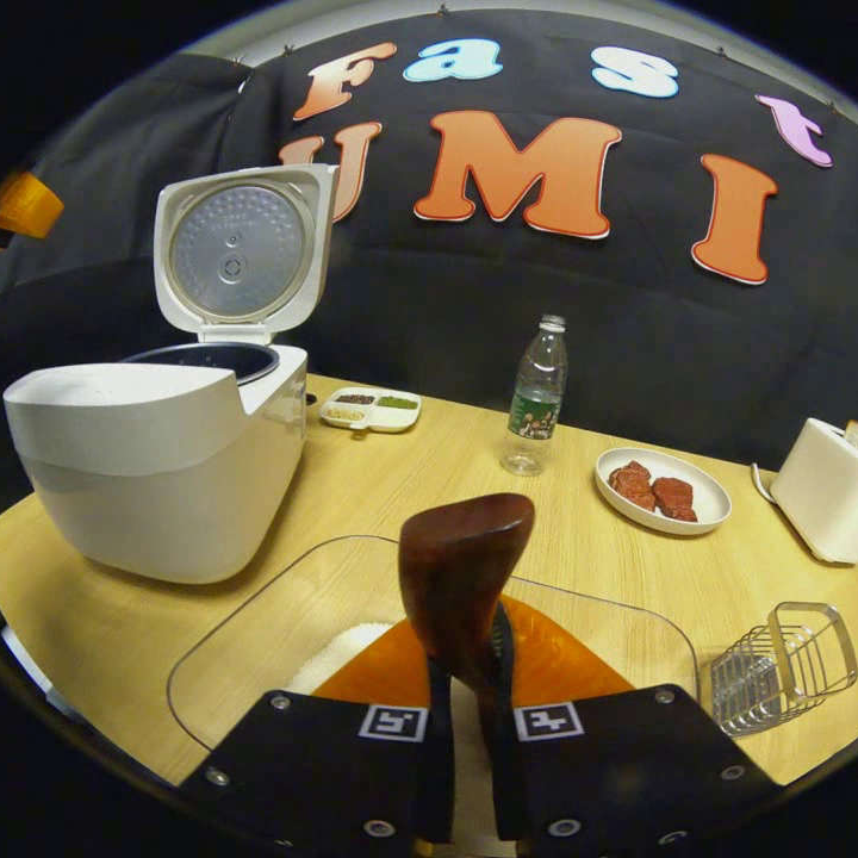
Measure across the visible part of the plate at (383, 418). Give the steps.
True size ≈ 16.5 cm
Edges: (321, 405), (420, 413)
Size in pixels = sqrt((420 - 321)^2 + (413 - 405)^2) = 99 px
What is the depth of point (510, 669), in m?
0.090
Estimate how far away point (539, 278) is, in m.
0.596
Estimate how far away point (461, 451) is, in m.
0.525
